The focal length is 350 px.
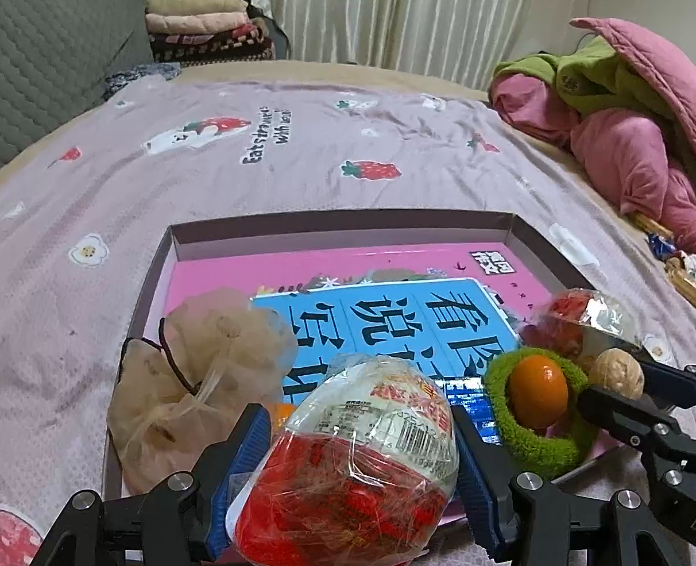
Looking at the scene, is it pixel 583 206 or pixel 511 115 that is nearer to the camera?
pixel 583 206

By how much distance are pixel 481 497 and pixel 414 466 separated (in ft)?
0.062

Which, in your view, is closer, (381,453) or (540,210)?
(381,453)

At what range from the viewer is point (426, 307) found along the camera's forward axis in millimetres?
232

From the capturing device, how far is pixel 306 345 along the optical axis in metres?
0.197

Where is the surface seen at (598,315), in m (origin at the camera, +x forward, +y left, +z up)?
(0.166, -0.143, -0.015)

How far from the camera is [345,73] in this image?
3.630 ft

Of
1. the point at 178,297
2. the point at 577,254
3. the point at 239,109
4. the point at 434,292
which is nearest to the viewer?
the point at 178,297

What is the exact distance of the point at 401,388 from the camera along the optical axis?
0.298ft

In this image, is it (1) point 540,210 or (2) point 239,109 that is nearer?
(1) point 540,210

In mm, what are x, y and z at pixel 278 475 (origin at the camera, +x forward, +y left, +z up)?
(73, 17, -44)

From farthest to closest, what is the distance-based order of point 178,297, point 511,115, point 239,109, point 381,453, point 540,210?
point 511,115
point 239,109
point 540,210
point 178,297
point 381,453

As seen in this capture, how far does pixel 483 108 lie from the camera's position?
31.56 inches

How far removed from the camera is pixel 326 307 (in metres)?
0.223

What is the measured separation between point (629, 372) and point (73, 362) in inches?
12.18

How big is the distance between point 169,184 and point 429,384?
348 millimetres

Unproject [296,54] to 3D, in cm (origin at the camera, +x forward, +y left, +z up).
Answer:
(218.6, 38.6, 168.0)

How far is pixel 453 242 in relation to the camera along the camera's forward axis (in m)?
0.301

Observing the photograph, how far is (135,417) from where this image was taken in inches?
4.24

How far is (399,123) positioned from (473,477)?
0.614 meters

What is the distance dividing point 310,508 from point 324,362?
0.123 m

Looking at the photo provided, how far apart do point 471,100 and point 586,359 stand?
2.982 ft

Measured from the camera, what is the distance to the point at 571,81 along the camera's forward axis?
0.658 m
